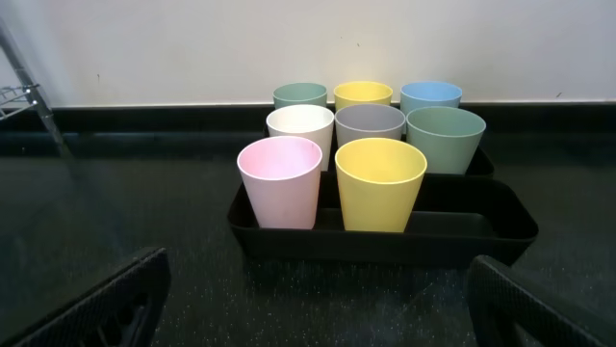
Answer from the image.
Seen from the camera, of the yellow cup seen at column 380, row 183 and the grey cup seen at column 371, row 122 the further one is the grey cup.
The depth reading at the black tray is 258 millimetres.
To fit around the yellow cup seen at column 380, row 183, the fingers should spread 63 millimetres.
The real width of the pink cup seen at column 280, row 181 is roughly 65 millimetres.
